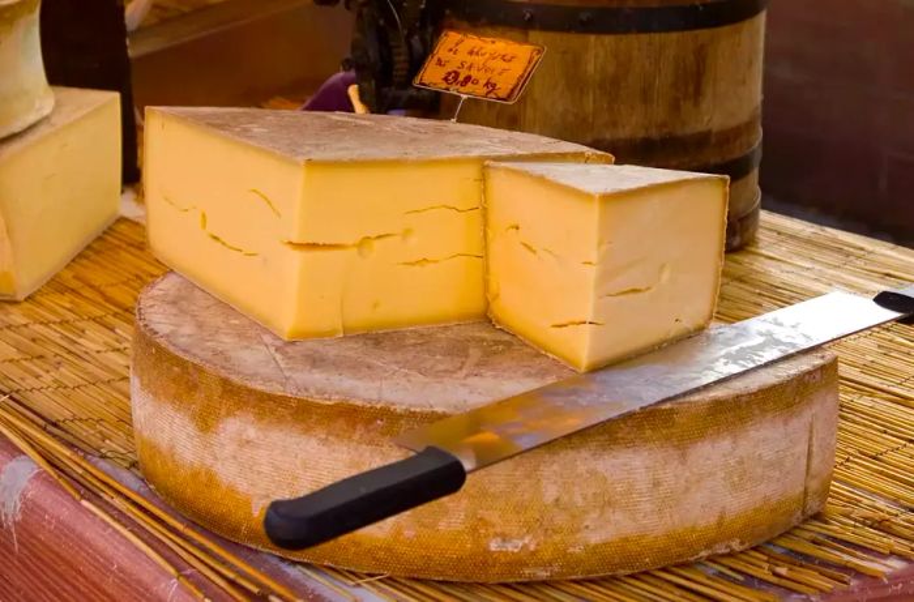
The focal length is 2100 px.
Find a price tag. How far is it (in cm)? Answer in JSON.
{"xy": [479, 67], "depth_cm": 183.5}
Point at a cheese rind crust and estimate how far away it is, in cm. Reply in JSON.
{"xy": [507, 509], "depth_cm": 140.0}
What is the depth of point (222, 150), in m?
1.553
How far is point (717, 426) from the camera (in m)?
1.421
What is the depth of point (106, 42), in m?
2.136
